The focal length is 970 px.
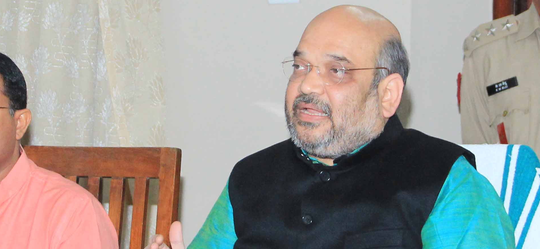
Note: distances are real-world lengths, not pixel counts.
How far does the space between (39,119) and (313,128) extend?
191cm

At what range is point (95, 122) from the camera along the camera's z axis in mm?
3584

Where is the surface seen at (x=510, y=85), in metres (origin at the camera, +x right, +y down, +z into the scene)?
(0.72, -0.12, 2.94)

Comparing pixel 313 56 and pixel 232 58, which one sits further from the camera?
pixel 232 58

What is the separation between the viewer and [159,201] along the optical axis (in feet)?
6.87

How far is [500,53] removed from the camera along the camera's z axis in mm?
2971

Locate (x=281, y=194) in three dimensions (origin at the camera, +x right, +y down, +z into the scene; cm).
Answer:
(2, 14, 199)

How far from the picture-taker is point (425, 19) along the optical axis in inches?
124

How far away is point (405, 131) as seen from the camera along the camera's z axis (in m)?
2.01

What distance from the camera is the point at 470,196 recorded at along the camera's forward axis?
1.86 metres

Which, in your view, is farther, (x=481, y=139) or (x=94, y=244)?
(x=481, y=139)

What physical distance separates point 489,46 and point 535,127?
0.95ft

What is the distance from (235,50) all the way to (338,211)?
153 cm

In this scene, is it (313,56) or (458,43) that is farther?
(458,43)

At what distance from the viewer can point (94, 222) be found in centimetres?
207

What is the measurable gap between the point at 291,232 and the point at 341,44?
385 millimetres

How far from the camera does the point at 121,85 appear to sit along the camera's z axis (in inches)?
136

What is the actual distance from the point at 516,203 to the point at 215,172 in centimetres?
152

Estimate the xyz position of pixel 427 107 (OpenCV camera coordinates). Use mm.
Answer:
(512, -56, 3194)

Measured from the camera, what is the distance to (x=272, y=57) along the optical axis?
3281 millimetres

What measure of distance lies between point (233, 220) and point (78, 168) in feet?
1.34
